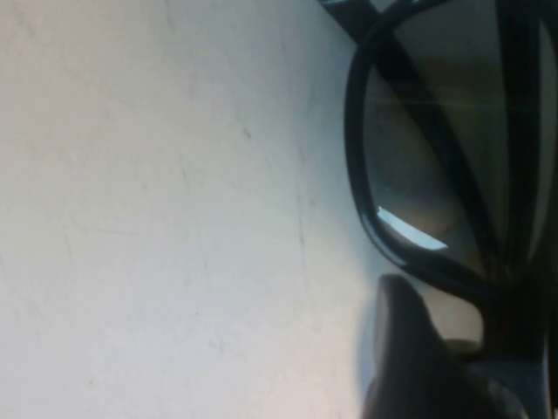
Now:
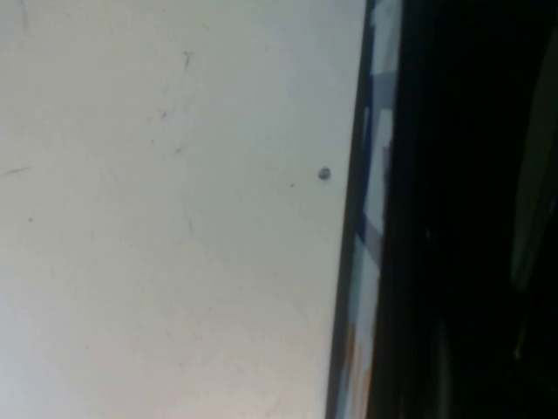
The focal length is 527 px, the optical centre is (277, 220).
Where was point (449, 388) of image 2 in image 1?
on the gripper
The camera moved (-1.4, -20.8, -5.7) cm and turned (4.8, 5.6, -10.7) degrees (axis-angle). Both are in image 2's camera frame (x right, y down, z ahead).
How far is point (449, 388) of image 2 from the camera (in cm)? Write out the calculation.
Match in image 1: it moves with the camera, so can't triangulate
Estimated depth ≈ 7.4 cm
